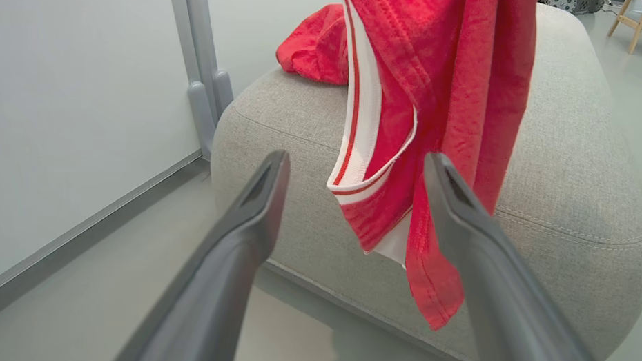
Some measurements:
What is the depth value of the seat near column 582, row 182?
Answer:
0.322 meters.
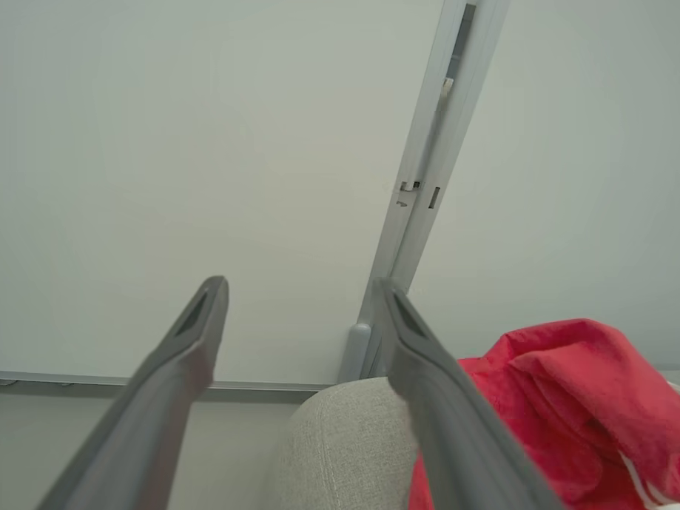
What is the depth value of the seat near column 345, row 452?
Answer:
0.315 meters.
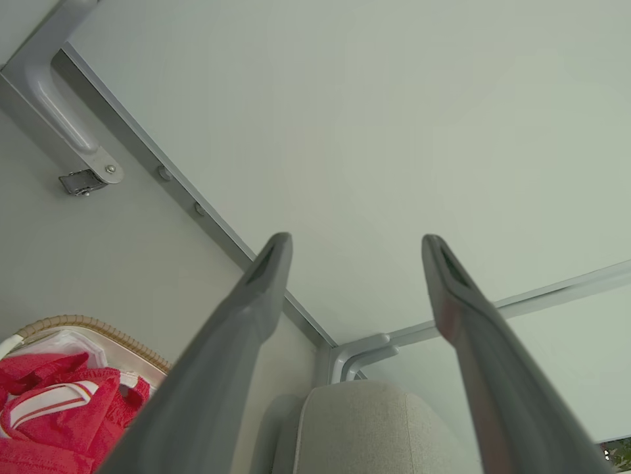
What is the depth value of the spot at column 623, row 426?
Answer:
1.099 meters.
